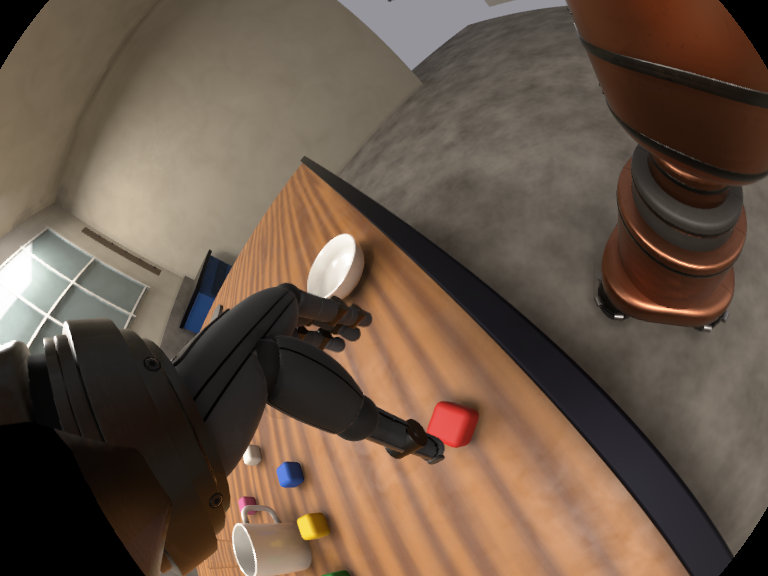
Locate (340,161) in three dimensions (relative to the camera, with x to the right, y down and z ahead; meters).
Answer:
(-0.561, -1.631, 3.141)

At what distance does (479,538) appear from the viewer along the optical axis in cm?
16.3

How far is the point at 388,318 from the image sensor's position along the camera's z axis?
0.376m

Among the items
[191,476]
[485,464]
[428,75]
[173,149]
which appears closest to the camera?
[191,476]

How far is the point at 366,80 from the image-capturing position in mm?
2635

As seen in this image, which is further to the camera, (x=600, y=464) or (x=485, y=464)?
(x=485, y=464)

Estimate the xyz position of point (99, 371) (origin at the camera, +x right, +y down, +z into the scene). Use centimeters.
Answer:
(-4.7, 1.4, 2.4)

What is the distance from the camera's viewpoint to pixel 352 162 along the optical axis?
3078 millimetres

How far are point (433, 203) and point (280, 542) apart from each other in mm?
1785

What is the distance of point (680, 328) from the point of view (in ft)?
1.652

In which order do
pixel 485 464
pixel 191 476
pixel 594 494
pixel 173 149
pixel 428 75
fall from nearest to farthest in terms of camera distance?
pixel 191 476, pixel 594 494, pixel 485 464, pixel 173 149, pixel 428 75

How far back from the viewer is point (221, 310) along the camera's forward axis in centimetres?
118.6

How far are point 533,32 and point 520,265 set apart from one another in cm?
326.9

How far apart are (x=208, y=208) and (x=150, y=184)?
0.890 meters

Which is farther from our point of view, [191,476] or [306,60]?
[306,60]

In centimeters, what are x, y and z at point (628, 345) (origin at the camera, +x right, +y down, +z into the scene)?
(86.5, 20.3, 64.5)

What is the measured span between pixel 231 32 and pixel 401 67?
2.205m

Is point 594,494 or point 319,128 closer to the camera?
point 594,494

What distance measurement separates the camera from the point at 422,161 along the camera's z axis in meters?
2.001

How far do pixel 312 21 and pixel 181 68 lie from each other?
1.615 m

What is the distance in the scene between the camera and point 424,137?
85.13 inches

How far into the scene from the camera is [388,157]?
245.2cm

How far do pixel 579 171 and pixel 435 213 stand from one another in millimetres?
920
